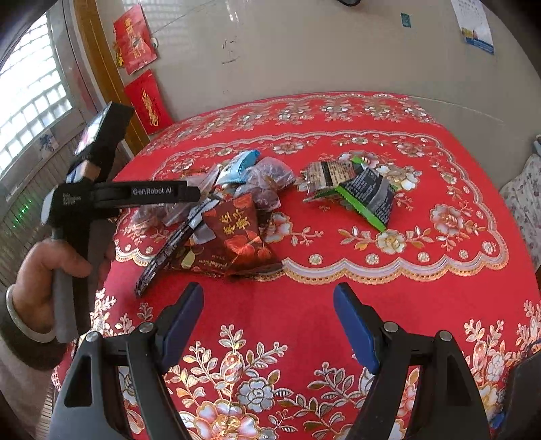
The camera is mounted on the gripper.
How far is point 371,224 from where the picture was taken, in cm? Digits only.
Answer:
18.6
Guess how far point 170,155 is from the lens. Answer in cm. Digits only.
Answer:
42.9
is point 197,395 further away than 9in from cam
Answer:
no
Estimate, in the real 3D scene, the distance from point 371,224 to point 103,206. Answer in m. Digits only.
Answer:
0.233
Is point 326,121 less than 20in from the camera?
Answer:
yes
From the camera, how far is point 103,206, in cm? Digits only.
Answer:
11.9
